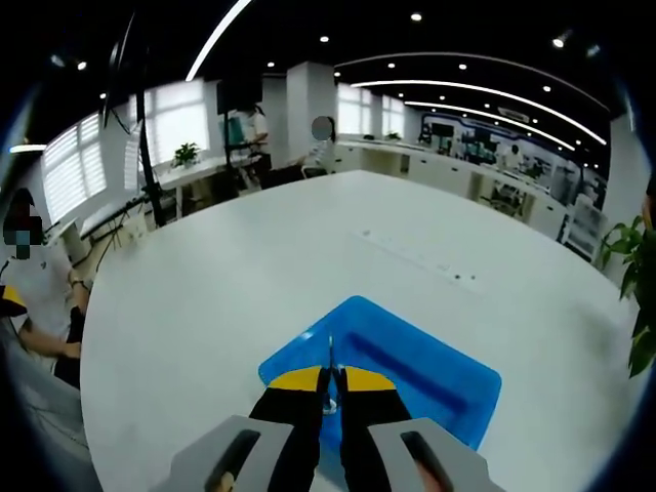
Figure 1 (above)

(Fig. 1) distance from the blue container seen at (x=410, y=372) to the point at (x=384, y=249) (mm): 241
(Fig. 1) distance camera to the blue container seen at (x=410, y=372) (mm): 183
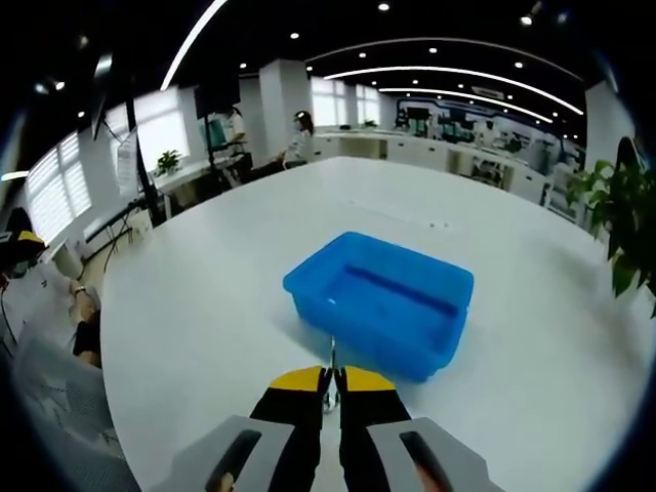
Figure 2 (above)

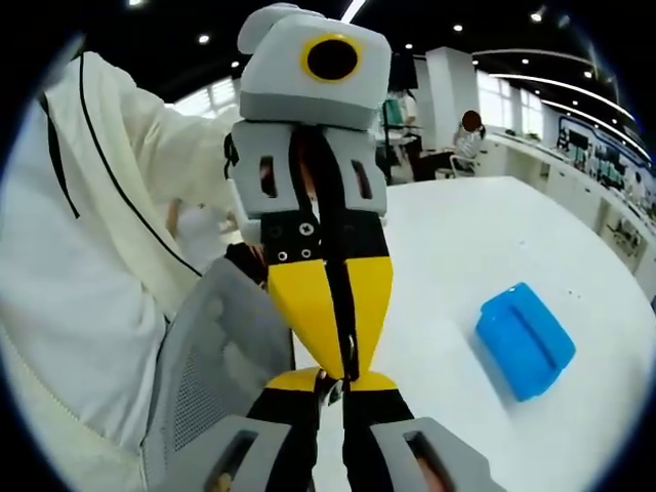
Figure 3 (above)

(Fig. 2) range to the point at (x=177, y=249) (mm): 385
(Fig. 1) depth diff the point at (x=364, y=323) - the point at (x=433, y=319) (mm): -38
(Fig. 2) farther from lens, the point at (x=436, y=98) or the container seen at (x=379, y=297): point at (x=436, y=98)
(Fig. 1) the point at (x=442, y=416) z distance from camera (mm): 142
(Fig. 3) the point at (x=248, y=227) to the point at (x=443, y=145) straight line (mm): 4544
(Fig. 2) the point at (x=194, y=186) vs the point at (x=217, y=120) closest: point at (x=217, y=120)
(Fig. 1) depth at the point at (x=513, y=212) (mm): 2880
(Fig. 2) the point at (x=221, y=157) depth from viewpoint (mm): 1963
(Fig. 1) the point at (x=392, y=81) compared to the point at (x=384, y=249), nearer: point at (x=384, y=249)
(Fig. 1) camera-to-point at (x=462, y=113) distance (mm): 3988
